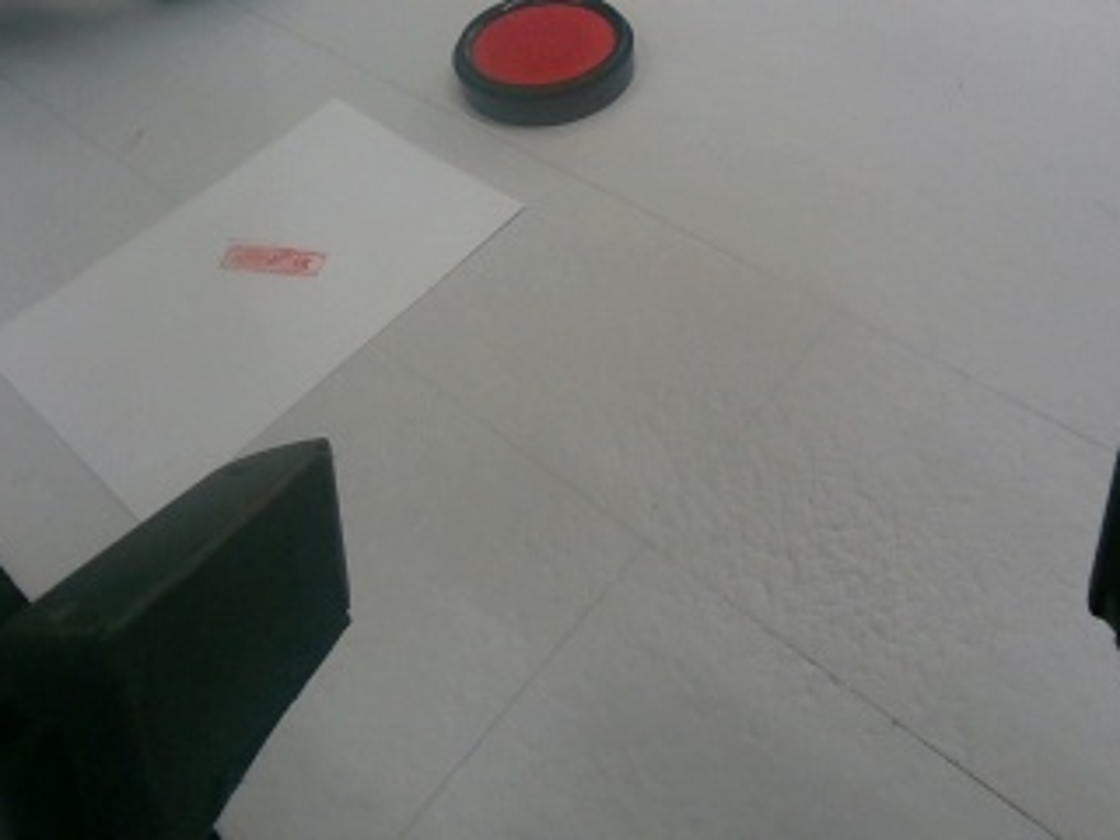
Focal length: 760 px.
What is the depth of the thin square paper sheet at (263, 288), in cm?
23.6
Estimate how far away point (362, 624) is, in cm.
18.4
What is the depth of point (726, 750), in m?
0.16
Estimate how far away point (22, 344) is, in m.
0.24
